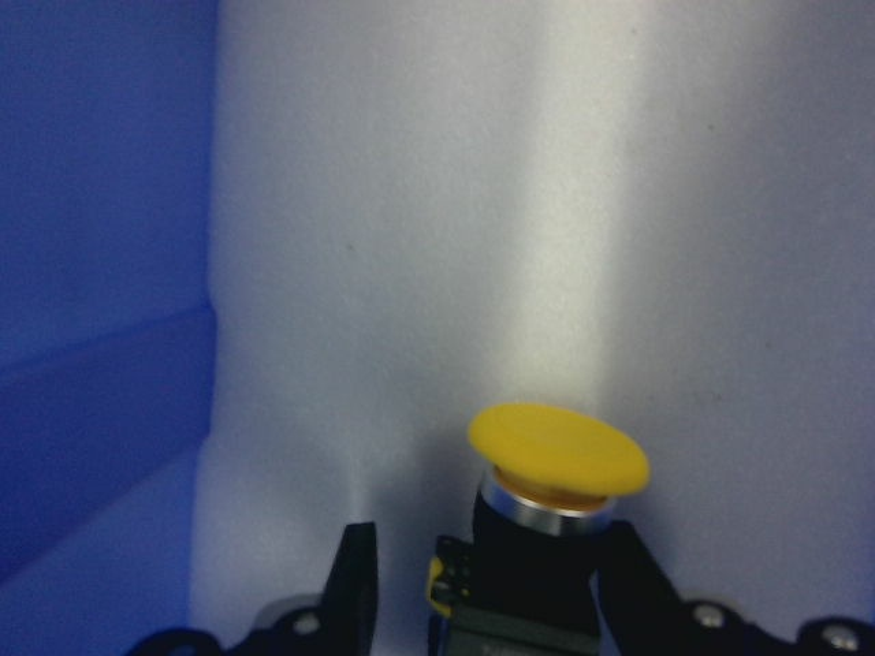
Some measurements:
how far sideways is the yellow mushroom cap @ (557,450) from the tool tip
right: 1.5 centimeters
